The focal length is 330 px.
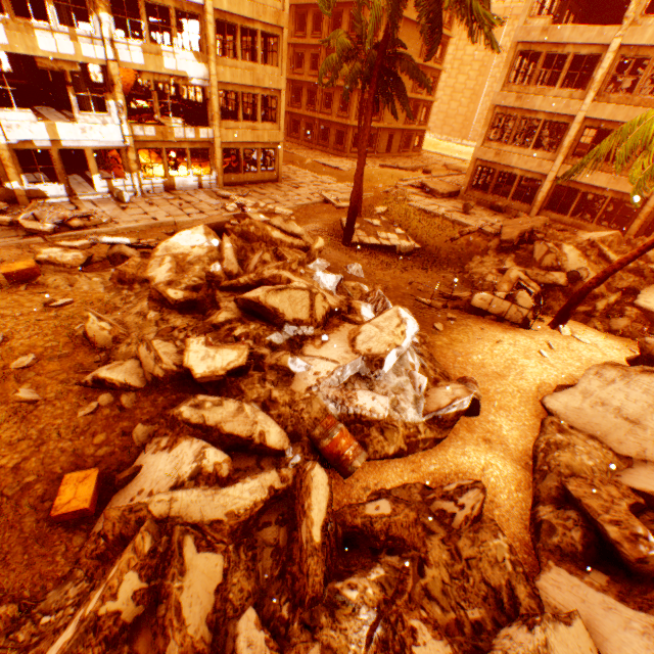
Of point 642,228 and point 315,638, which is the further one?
point 642,228

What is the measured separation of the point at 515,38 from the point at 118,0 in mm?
24274

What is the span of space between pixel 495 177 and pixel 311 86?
996 inches

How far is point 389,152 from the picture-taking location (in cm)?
4062

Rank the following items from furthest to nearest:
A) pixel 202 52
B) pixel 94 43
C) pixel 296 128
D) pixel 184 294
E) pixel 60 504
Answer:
1. pixel 296 128
2. pixel 202 52
3. pixel 94 43
4. pixel 184 294
5. pixel 60 504

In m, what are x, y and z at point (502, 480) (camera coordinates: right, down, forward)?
(3.28, 2.88, 6.12)

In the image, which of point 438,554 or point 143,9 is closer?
point 438,554

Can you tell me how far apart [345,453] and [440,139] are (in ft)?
213

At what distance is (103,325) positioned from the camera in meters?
6.83

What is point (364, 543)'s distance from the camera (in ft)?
14.3

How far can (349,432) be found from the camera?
5.75m

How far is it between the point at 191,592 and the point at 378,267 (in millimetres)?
12613

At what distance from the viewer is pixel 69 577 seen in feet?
11.8

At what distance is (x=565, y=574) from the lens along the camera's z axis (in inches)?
184

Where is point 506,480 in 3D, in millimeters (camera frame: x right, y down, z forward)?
(3376, 2895, 6156)

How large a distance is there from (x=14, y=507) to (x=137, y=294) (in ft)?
18.7

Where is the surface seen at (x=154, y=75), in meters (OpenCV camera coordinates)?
(-8.63, -12.63, 16.39)

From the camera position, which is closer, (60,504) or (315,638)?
(315,638)

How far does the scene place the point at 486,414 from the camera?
24.4ft

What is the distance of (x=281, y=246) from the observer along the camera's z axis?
11.1m

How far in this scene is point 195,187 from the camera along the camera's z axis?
2048 centimetres

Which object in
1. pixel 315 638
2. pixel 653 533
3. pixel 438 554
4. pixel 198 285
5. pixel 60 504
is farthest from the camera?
pixel 198 285

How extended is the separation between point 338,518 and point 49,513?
3651 mm
